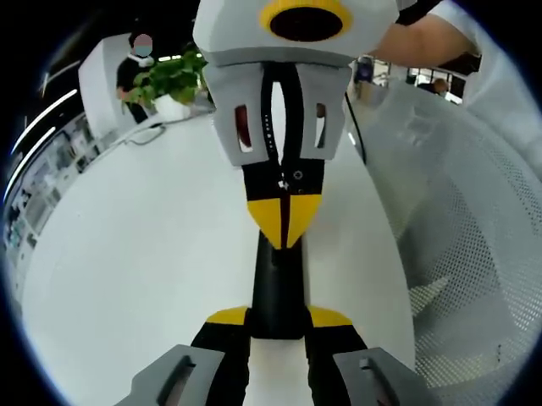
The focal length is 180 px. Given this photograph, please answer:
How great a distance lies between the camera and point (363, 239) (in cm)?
16.2

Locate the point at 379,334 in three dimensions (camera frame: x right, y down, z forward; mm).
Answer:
(78, 92, 102)

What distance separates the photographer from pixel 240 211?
7.70 inches

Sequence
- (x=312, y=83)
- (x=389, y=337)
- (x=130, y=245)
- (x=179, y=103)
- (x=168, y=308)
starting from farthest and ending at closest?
1. (x=179, y=103)
2. (x=130, y=245)
3. (x=168, y=308)
4. (x=389, y=337)
5. (x=312, y=83)

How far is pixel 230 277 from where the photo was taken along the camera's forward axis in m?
0.145

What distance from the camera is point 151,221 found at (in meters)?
0.194

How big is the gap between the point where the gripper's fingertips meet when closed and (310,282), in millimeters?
31

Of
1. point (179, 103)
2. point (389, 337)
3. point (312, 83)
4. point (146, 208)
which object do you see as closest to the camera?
point (312, 83)

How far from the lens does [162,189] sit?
0.238 m

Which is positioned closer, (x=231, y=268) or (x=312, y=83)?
(x=312, y=83)

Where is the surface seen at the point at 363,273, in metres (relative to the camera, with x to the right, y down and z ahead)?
(0.073, 0.049, 0.139)

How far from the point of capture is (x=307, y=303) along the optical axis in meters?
0.127

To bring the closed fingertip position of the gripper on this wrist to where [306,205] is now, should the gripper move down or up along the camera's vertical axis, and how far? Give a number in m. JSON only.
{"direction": "up", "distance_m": 0.058}

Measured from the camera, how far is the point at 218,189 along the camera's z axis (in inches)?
8.86

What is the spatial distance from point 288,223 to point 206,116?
1.910 ft

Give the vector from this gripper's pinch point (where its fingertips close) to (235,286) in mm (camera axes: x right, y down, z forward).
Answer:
(-35, 8, 15)

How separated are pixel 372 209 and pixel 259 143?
0.506 ft

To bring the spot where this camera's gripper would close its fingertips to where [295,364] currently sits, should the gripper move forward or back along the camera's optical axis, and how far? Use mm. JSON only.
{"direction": "back", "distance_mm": 29}

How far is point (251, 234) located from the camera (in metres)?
0.174

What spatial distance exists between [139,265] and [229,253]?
0.112 meters

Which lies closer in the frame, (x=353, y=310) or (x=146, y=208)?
(x=353, y=310)

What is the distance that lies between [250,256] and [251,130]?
4.29 inches

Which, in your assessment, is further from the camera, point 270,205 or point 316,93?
point 270,205

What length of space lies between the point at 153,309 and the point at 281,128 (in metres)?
0.381

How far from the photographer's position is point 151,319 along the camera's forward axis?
0.370 feet

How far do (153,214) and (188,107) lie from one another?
0.520 meters

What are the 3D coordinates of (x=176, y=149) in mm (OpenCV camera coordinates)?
(-235, -154, 339)
